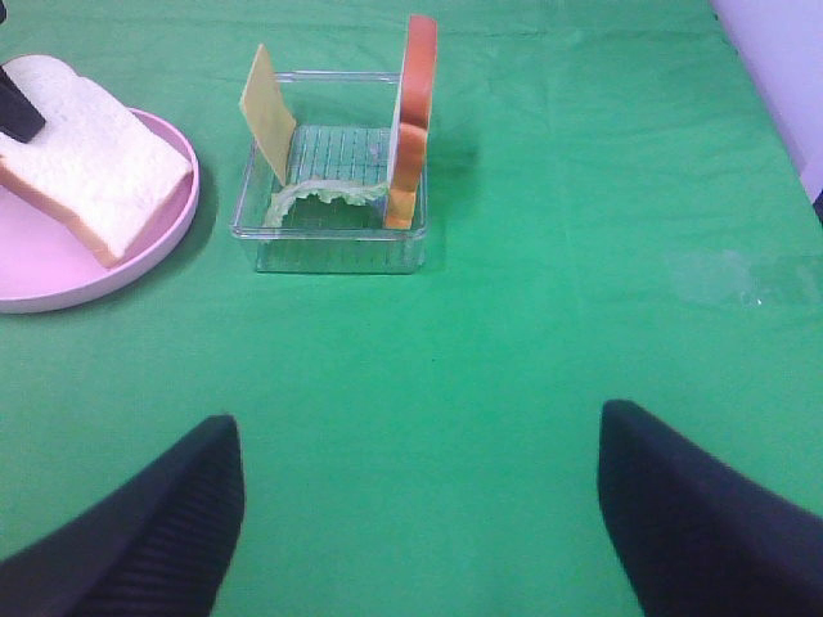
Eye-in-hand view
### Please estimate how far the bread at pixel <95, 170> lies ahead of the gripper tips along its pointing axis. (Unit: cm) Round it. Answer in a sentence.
Projected onto the approach axis, the distance from the fingertips to the bread at pixel <95, 170> comes to 36 cm.

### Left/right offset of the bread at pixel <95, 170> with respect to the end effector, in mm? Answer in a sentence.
The lateral shift required before the jaws line up with the bread at pixel <95, 170> is 217 mm to the left.

